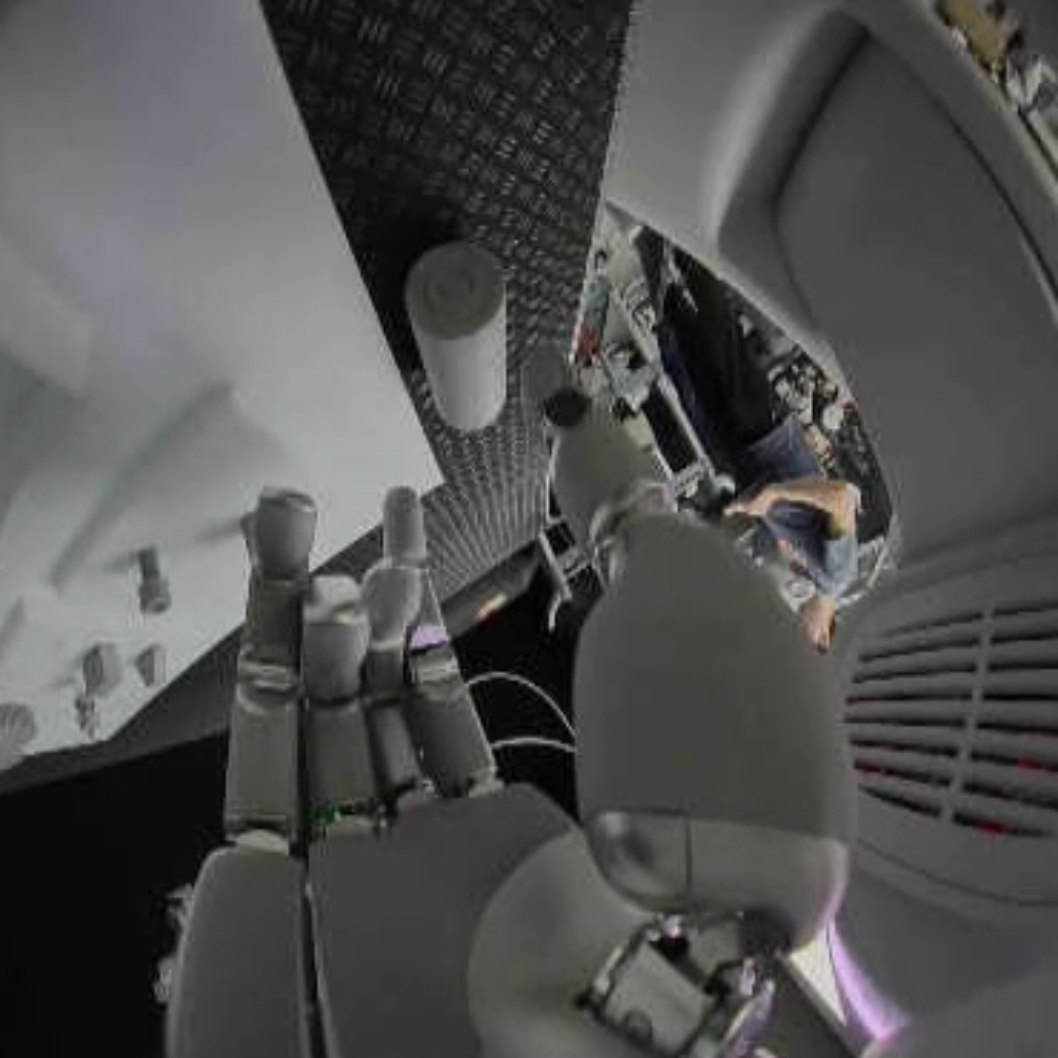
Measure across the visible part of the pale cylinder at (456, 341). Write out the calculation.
Real span: about 6.5 cm
Opposite edges: (453, 244), (459, 430)
Span in pixels = sqrt((459 - 453)^2 + (430 - 244)^2) = 186 px
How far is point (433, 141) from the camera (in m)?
0.078
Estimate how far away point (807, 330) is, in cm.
18.0
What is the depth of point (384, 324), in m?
0.125
